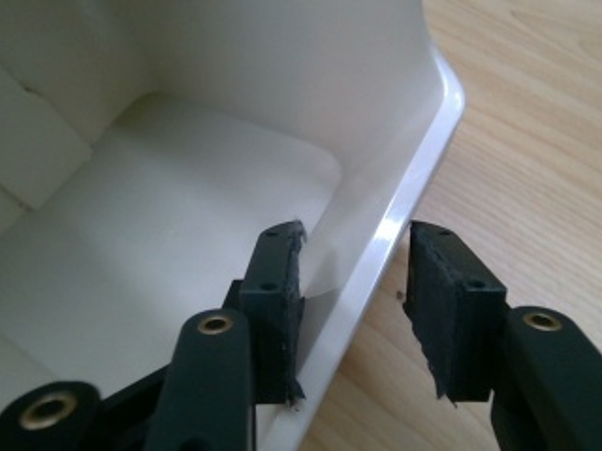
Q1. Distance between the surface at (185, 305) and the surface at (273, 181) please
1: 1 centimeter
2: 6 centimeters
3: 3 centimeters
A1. 2

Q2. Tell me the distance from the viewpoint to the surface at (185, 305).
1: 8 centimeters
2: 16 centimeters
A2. 2

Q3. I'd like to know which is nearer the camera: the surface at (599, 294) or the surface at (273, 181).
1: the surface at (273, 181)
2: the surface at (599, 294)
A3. 2

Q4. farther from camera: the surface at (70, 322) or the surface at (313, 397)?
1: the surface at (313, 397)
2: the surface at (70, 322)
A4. 2

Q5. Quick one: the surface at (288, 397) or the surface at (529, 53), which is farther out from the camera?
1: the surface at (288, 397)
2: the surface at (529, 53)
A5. 2

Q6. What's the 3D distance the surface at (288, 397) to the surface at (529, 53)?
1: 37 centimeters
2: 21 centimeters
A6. 2

